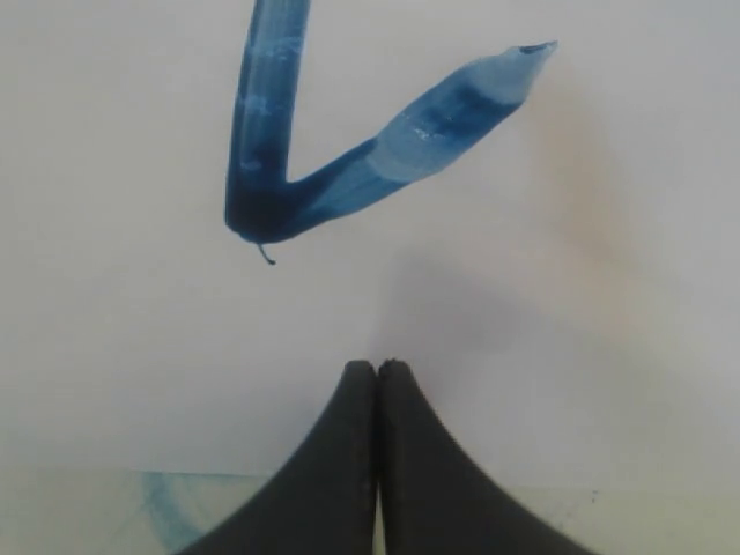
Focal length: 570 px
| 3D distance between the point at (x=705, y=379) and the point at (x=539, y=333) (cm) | 4.5 |
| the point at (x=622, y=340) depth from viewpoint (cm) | 15.2 |
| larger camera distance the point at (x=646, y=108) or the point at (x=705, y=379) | point at (x=646, y=108) |
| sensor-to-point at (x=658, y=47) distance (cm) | 18.6 |
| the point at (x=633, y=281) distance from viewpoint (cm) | 15.8 |
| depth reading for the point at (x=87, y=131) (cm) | 15.8 |
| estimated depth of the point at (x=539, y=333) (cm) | 15.0 |
